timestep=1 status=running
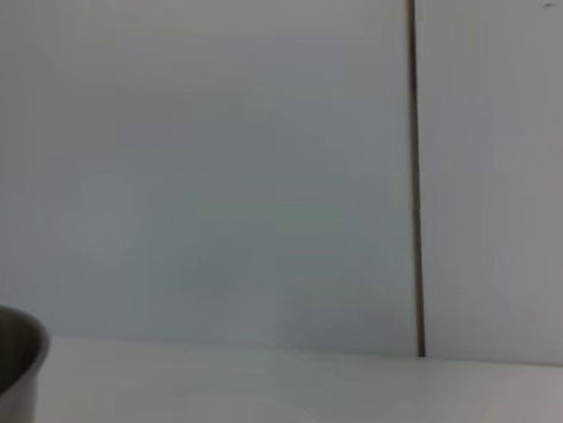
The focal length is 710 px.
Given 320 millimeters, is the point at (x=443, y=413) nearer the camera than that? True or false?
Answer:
false
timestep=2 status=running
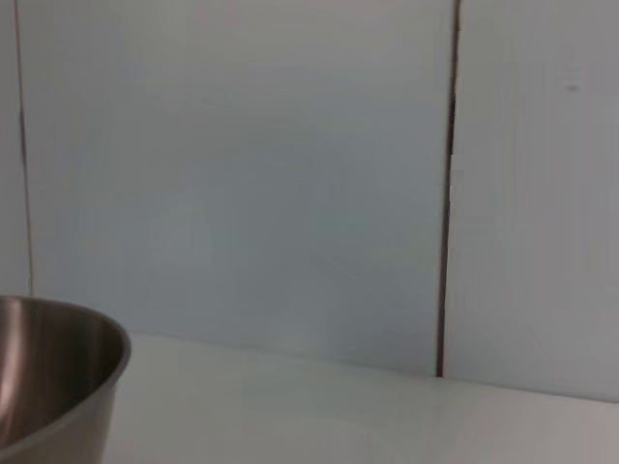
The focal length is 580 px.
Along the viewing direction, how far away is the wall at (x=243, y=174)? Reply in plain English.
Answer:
The range from the camera to the wall at (x=243, y=174) is 489 millimeters.
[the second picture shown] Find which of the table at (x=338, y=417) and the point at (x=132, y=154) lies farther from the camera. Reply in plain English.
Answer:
Out of the table at (x=338, y=417) and the point at (x=132, y=154), the one further from the camera is the point at (x=132, y=154).
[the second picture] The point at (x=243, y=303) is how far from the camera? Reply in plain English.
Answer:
Along the camera's viewing axis, the point at (x=243, y=303) is 509 millimeters out.
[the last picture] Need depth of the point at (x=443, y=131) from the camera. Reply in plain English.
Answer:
The range from the camera to the point at (x=443, y=131) is 429 millimeters.
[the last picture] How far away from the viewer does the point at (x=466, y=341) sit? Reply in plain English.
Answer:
The z-distance from the camera to the point at (x=466, y=341) is 454 millimeters.
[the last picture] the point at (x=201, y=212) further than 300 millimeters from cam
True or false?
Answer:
true
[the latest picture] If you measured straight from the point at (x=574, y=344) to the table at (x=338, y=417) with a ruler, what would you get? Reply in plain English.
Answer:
Measured in 3D, the distance from the point at (x=574, y=344) to the table at (x=338, y=417) is 179 millimeters.
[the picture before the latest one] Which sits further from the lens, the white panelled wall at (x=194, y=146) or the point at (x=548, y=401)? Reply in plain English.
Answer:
Comparing the white panelled wall at (x=194, y=146) and the point at (x=548, y=401), the more distant object is the white panelled wall at (x=194, y=146).
